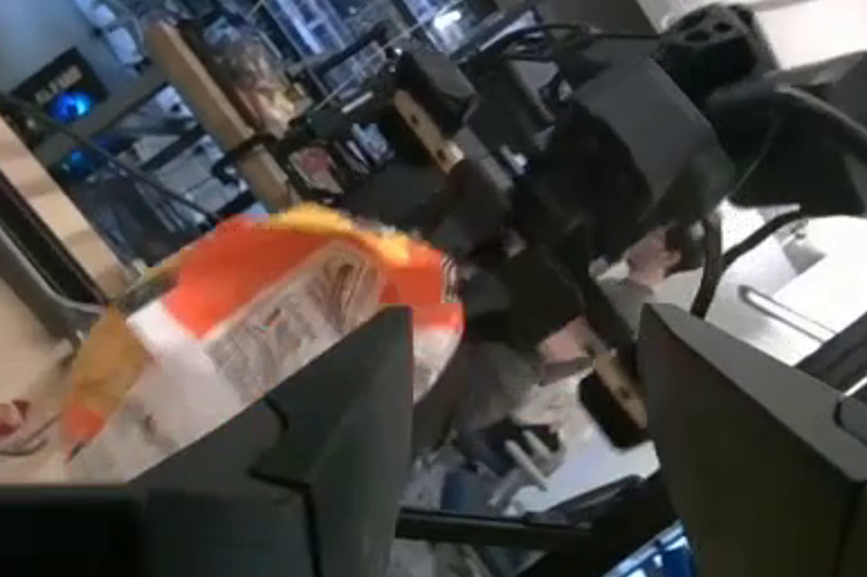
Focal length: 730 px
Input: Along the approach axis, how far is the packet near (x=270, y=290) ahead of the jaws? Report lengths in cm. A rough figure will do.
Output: 4 centimetres in the pointing direction.
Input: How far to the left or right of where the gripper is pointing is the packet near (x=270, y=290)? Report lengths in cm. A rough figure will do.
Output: 5 centimetres left, more or less.
